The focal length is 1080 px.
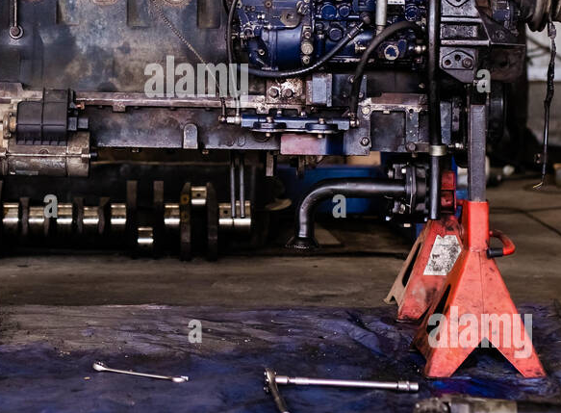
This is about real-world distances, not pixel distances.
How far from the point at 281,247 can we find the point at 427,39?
2.09 m

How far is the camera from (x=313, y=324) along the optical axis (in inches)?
143

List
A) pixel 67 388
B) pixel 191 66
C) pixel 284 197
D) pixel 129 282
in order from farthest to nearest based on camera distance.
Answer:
pixel 284 197, pixel 129 282, pixel 191 66, pixel 67 388

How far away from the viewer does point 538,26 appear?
361 centimetres

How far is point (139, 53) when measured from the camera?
348 cm

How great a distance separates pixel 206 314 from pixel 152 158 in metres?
1.49

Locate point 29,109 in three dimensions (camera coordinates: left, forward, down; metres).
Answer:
(0.77, 3.25, -0.30)

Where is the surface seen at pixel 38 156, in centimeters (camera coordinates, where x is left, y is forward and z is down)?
(74, 327, -15)

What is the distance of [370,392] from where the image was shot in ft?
9.85

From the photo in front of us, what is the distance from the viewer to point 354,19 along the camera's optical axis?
3.34 m

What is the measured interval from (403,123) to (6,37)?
1310 mm

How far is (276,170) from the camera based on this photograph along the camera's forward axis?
206 inches

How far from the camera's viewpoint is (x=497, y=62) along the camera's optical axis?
11.5ft

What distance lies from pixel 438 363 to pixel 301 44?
1.02 meters

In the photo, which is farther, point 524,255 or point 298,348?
point 524,255

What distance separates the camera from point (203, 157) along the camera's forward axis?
16.3 ft

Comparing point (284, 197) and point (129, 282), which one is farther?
point (284, 197)

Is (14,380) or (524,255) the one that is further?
(524,255)

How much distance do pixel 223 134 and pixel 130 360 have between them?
0.77 meters

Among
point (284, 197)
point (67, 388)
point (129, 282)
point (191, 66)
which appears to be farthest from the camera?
point (284, 197)

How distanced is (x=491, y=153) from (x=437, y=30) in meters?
4.15

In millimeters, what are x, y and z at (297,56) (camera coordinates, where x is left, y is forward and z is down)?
(-53, 3329, -464)

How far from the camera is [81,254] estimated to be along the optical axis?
16.1 ft
